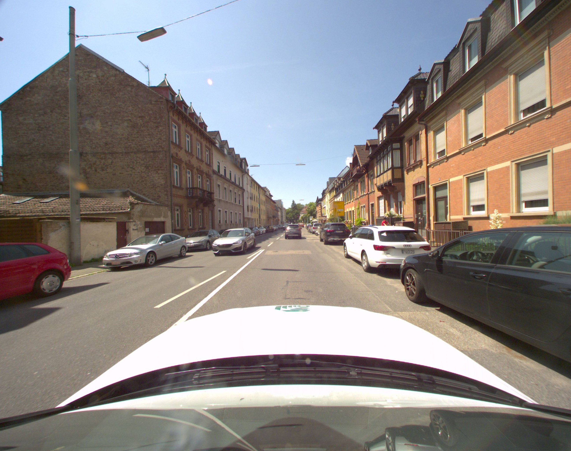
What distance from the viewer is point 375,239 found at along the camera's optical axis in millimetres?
6356

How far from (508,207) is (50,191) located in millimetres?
29514

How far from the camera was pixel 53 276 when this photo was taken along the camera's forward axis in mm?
5447

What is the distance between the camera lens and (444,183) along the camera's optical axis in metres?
12.0

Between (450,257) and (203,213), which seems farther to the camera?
(203,213)

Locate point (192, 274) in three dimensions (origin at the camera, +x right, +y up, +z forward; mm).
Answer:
(-3322, -1712, 7345)

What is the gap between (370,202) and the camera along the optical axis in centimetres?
2475

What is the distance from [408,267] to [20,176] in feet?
92.7

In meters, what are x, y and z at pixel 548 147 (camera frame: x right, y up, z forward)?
(8.28, 2.43, 6.83)

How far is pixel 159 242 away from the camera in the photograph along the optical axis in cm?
1024

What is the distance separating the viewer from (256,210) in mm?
51942

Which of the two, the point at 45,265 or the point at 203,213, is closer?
the point at 45,265

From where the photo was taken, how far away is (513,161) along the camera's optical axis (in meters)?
8.01

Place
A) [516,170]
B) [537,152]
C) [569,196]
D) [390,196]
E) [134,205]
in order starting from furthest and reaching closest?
[390,196] > [134,205] > [516,170] > [537,152] > [569,196]

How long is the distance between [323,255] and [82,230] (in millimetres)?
11794

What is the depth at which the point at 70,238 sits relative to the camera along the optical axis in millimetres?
9839

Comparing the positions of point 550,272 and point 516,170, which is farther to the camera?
point 516,170

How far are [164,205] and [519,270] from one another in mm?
19634

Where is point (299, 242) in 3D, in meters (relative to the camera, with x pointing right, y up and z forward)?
(0.82, -1.55, 18.36)

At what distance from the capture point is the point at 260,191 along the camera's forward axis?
5775 cm

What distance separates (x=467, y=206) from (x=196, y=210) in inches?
849

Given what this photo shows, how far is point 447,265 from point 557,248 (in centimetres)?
113

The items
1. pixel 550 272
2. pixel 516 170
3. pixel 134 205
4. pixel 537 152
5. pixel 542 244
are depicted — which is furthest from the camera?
pixel 134 205
